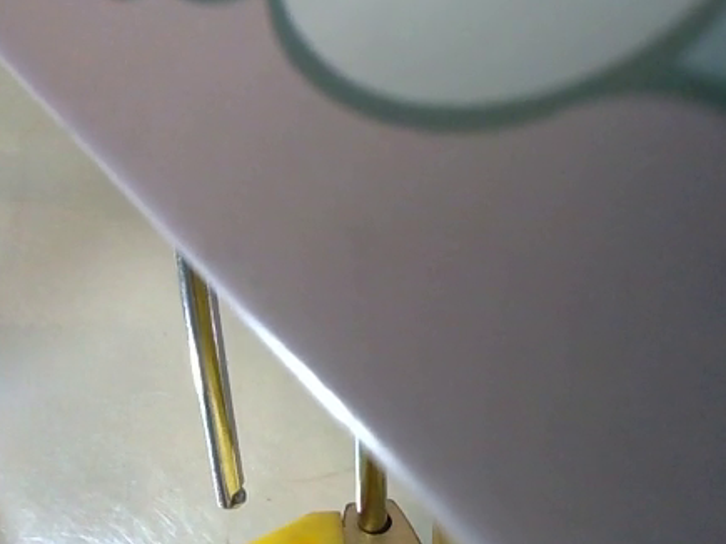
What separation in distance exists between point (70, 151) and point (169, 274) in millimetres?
58

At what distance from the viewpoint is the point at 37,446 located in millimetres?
184

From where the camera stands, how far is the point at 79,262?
0.18m

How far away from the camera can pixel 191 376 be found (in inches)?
5.74

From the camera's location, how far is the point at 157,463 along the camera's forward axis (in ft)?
0.49

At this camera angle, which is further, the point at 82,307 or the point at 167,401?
the point at 82,307

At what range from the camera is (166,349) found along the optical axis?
15.2 cm

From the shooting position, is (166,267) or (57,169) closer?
(166,267)

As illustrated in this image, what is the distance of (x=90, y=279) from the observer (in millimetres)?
173

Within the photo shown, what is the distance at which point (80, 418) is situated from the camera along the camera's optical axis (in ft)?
0.56

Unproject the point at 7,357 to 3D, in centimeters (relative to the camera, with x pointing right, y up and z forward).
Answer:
(-10.6, -2.6, 19.8)

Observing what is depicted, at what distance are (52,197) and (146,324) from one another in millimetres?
57

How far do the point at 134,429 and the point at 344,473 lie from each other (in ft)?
0.21

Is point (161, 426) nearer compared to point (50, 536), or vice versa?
point (161, 426)

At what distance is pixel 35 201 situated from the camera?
194 mm

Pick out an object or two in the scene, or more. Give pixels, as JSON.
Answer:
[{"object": "pale blue tin", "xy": [610, 332]}, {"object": "thin silver shackle", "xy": [212, 397]}]

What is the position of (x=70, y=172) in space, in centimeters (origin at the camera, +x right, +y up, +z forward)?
(-8.0, 2.7, 18.3)

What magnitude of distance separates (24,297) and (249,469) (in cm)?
10.3
